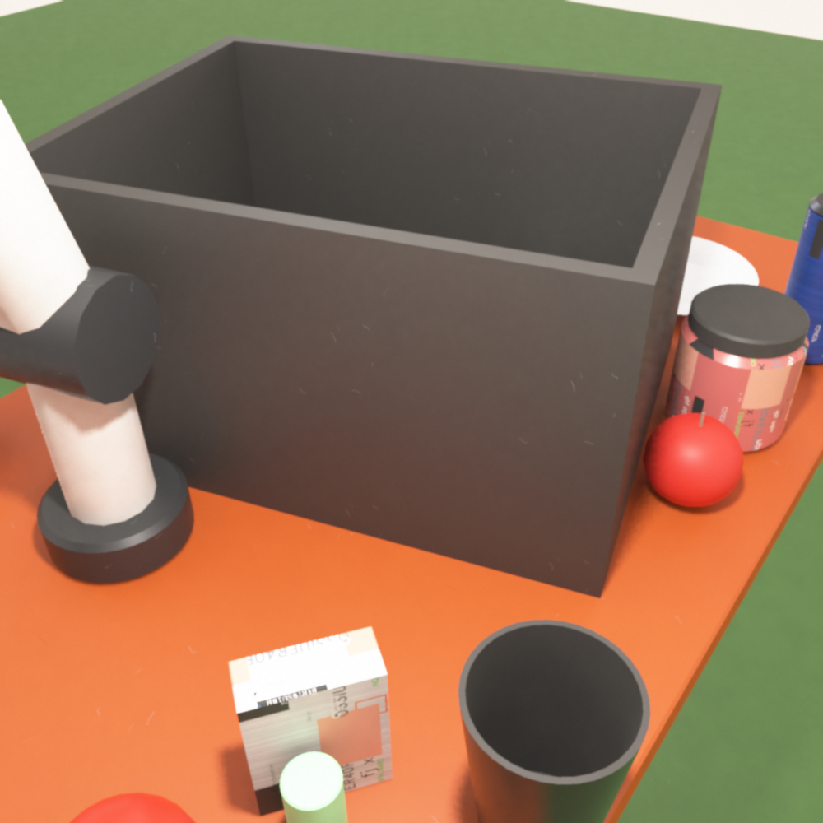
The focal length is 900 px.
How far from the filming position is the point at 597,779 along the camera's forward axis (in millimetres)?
347

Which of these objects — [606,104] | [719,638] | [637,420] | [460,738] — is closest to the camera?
[460,738]

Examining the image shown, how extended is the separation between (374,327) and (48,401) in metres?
0.187

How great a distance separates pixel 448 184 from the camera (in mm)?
747

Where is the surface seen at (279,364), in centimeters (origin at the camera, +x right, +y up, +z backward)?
(-7.9, 2.8, -53.4)

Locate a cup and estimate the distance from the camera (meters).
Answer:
[550, 723], 0.438 meters

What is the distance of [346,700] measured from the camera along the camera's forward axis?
40.9 cm

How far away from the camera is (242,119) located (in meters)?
0.778

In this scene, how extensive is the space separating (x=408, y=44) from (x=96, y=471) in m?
4.272

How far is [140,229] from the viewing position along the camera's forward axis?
512 millimetres

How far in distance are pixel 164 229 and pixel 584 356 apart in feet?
0.801

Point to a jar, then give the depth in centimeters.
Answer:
[740,360], 60.9 centimeters

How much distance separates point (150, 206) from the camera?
49.9 cm

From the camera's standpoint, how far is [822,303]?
2.312ft

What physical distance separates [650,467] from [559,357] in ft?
0.576

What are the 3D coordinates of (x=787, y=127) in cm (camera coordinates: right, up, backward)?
(144.3, 109.2, -345.3)

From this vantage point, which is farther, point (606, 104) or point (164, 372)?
point (606, 104)

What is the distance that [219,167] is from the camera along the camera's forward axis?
759mm

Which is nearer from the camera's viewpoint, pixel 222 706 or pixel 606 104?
pixel 222 706
